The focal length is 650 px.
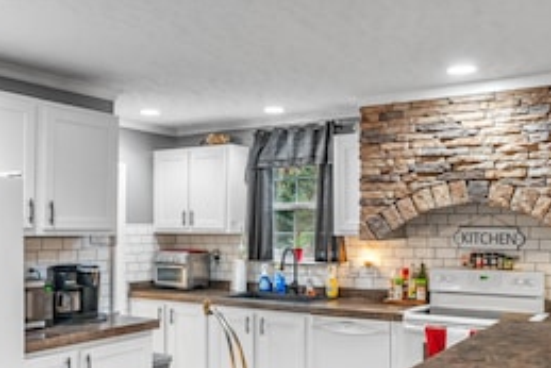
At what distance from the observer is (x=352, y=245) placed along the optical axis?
5269mm

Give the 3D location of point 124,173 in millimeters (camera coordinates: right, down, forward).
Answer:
(-1375, -89, 5804)

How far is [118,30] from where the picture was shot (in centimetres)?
308

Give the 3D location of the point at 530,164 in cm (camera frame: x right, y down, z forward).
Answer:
(154, -11, 403)

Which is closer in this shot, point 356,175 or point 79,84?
point 79,84

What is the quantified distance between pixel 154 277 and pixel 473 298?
114 inches

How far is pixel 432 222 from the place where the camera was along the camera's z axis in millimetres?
4849

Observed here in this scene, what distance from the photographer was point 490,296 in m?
4.54

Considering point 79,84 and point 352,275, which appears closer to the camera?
point 79,84

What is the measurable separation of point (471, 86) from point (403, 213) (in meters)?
0.93

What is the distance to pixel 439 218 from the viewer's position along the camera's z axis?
483 centimetres

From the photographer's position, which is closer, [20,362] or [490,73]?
[20,362]

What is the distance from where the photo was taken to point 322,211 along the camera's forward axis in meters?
5.34

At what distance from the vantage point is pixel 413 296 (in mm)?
4842

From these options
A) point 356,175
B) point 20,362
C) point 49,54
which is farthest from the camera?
point 356,175

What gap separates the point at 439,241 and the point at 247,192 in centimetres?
174

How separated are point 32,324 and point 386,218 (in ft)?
7.84

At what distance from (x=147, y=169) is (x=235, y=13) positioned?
3.41 metres

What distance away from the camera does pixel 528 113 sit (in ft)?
13.2

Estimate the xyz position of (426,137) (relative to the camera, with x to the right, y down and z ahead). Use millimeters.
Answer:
(1001, -305, 4399)

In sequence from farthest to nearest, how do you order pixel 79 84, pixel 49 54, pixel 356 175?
pixel 356 175, pixel 79 84, pixel 49 54

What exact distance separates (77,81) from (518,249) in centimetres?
316

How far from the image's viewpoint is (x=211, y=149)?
18.8ft
